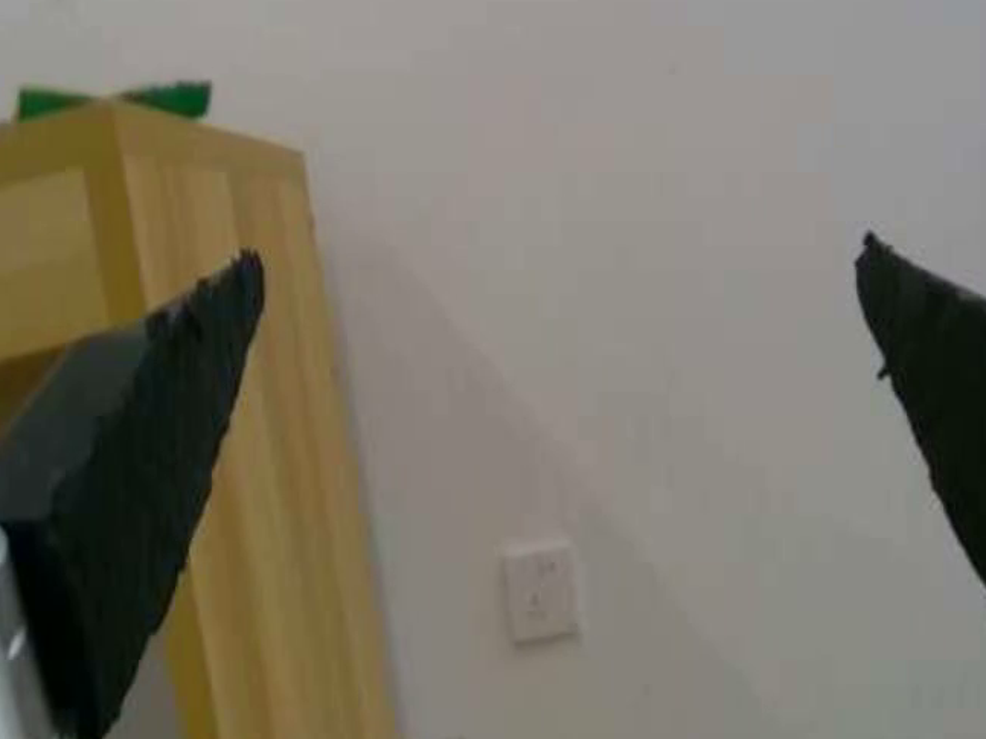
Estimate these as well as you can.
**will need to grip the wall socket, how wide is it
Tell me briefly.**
Probably around 8.3 cm.

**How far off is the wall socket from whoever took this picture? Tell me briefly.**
It's about 90.8 cm away.

